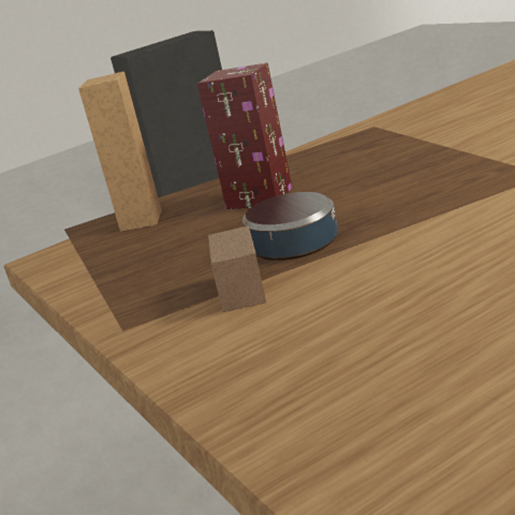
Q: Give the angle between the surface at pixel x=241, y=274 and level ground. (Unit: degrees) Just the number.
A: 90
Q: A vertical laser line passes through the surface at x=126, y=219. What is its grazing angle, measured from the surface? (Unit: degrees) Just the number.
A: 0
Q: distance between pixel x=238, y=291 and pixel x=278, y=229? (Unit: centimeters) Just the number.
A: 8.6
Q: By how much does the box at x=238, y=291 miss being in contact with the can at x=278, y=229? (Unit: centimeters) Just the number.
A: 2.1
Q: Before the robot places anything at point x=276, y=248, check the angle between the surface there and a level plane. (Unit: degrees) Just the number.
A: 90
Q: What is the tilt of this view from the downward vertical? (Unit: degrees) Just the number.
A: 67
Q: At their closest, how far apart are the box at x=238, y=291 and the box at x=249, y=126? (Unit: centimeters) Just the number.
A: 16.0
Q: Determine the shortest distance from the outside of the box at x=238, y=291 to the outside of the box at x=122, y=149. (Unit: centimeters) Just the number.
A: 19.4
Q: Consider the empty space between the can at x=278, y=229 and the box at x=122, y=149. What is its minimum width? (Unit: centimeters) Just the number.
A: 14.8
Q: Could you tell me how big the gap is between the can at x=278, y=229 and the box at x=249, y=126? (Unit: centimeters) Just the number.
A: 6.3
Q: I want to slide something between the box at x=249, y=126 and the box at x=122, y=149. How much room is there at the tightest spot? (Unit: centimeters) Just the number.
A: 7.9
